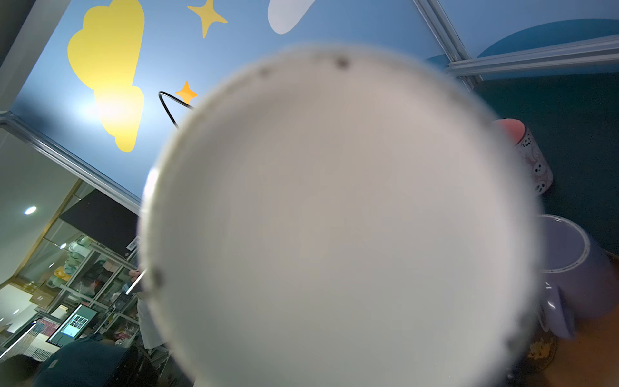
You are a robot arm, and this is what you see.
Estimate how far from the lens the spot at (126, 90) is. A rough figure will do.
approximately 24 inches
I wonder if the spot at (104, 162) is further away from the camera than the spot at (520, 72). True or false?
true
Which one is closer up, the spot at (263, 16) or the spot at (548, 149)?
the spot at (548, 149)
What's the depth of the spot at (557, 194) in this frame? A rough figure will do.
approximately 14 inches
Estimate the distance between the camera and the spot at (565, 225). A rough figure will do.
approximately 10 inches
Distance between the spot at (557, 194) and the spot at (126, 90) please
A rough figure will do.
approximately 39 inches
